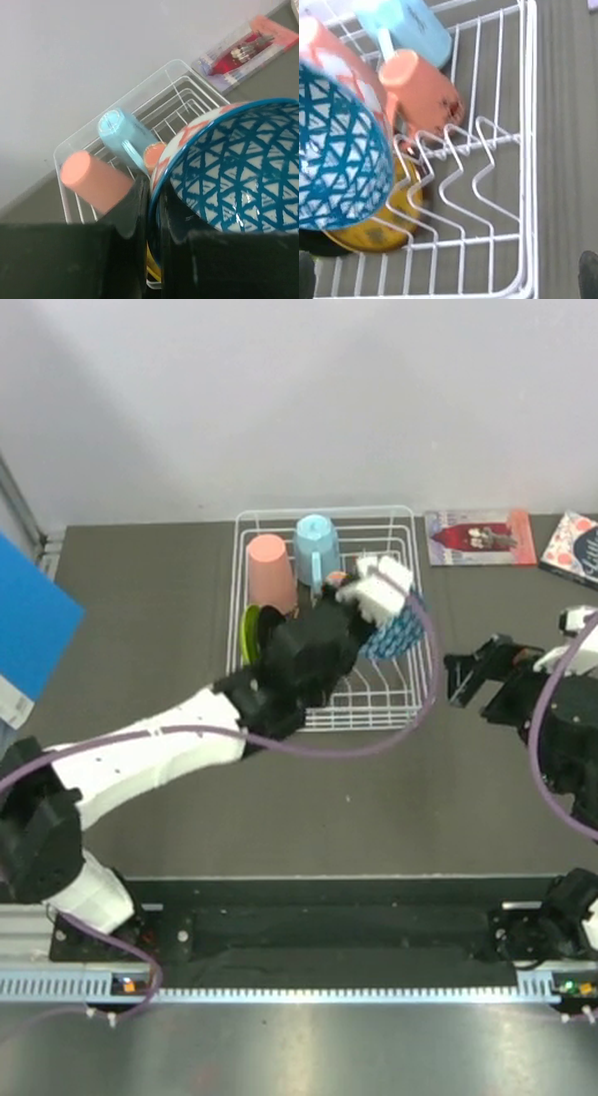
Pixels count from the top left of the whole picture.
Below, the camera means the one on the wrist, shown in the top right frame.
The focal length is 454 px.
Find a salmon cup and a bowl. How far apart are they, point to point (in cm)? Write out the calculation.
Salmon cup: at (420, 92), depth ≈ 46.6 cm
Bowl: at (301, 143), depth ≈ 28.6 cm
Offset across the image ≈ 9.6 cm
Depth offset = 46.6 - 28.6 = 18.0 cm
Distance = √(offset across the image² + depth offset²) = √(9.6² + 18.0²) = 20.4 cm
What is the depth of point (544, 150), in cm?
47.5
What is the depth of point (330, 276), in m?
0.52
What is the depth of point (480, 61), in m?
0.57
